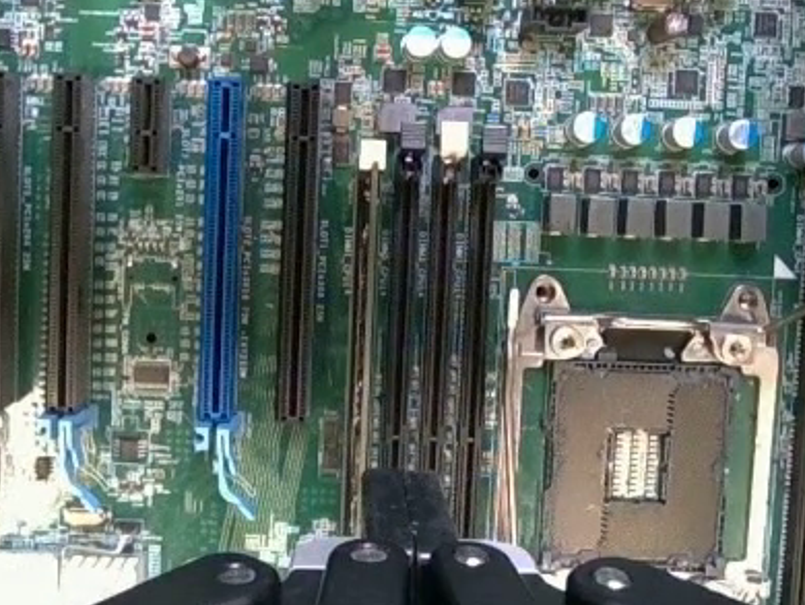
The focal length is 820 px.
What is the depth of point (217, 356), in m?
0.216
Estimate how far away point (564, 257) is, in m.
0.221
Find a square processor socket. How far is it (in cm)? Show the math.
Location: (636, 440)
Endpoints: (550, 459), (723, 471)
Span in pixels = sqrt((723 - 550)**2 + (471 - 459)**2) = 173 px
True span ~ 4.9 cm
Distance = focal length * true span / span in pixels = 820 * 4.9 / 173 = 23.2 cm
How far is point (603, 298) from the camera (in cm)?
22.2
